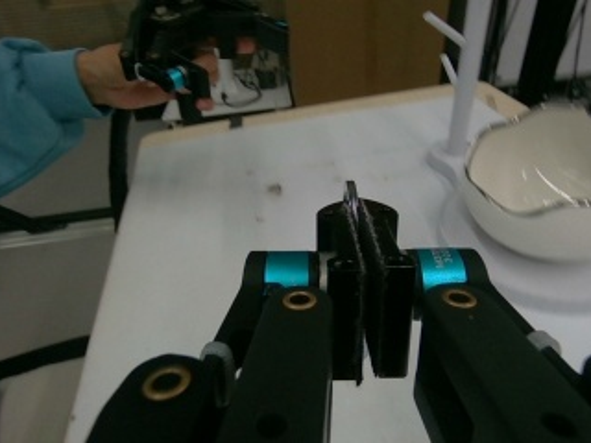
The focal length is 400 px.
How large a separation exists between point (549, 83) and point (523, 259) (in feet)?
4.209

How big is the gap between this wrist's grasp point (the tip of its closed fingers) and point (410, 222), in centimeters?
29.5

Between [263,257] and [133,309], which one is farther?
[133,309]

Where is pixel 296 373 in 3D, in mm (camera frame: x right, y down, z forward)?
(0, 20, 52)

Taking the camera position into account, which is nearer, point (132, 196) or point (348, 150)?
point (132, 196)

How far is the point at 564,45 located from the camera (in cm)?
122.3

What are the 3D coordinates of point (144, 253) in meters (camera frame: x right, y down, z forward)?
(-0.146, 0.032, 0.397)

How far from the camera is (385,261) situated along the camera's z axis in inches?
3.16

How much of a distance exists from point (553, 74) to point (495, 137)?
1.228 m

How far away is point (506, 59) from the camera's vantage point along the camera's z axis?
1969mm

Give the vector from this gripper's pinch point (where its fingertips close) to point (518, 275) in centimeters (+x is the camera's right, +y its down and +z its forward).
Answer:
(16.1, 3.6, 19.4)

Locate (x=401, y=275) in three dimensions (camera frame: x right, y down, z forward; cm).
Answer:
(2.1, 1.1, 7.8)

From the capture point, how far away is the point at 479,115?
0.560 meters

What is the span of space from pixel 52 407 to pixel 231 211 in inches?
11.04

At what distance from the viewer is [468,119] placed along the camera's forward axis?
42.7 cm

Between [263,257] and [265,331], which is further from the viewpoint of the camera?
[263,257]

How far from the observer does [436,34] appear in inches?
74.56

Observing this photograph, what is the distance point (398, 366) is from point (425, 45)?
83.74 inches

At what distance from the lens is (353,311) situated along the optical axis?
8.1cm

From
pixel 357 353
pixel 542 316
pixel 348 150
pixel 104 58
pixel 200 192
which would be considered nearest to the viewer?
pixel 357 353

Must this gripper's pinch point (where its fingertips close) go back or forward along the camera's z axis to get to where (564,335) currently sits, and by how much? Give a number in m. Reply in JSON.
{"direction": "forward", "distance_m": 0.164}

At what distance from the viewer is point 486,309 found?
0.064 meters

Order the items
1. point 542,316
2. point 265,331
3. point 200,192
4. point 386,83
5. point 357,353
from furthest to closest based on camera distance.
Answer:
point 386,83
point 200,192
point 542,316
point 357,353
point 265,331

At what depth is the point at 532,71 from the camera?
50.66 inches

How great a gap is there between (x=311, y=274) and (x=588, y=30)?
8.845 feet

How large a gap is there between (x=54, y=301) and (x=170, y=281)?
47.21 inches

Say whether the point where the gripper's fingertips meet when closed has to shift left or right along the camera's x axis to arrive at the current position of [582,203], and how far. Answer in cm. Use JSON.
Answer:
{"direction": "right", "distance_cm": 17.1}
